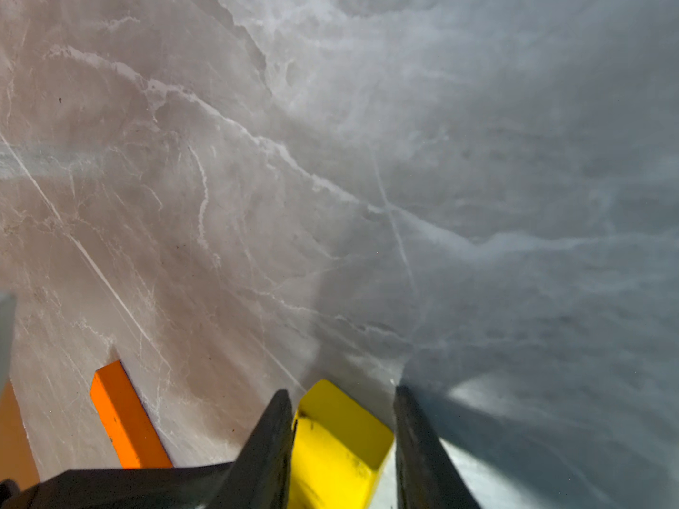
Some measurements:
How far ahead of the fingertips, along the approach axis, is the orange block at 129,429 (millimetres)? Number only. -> 59
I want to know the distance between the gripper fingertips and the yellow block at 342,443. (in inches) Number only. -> 0.4
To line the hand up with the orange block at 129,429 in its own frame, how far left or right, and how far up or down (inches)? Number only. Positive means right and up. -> [-5.2, -4.0]
